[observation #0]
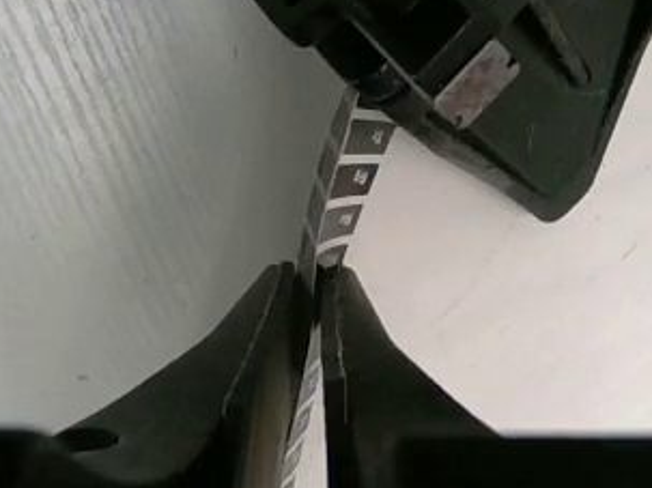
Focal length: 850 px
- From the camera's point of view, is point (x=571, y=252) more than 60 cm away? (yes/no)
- no
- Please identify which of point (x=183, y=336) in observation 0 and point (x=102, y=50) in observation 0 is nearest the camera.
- point (x=102, y=50) in observation 0
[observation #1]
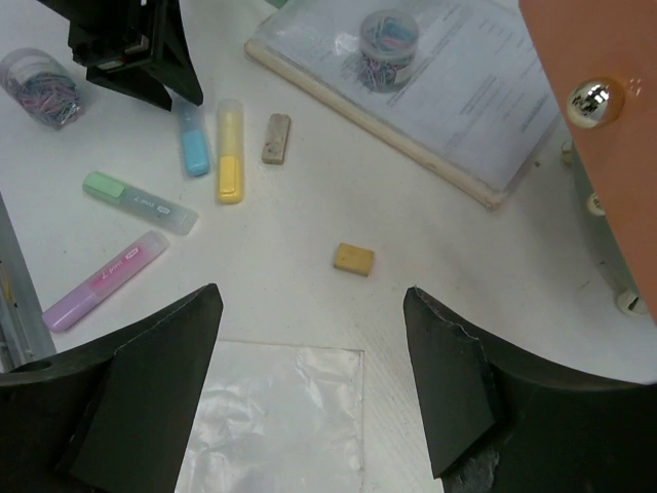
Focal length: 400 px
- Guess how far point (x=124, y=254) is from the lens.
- 36.2 cm
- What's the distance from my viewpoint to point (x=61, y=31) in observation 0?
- 22.0 cm
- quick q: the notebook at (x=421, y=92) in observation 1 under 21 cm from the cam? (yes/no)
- no
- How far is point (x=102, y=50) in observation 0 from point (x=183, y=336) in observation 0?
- 8.9 cm
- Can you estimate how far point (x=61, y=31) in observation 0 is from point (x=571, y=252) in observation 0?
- 16.4 cm
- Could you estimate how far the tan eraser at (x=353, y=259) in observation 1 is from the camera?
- 36.0 cm
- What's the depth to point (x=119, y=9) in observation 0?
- 21.9 cm
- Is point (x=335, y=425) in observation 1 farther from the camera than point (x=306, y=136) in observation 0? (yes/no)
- yes
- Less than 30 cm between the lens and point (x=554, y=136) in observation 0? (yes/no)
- yes
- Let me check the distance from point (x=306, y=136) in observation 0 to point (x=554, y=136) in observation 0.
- 10.0 cm
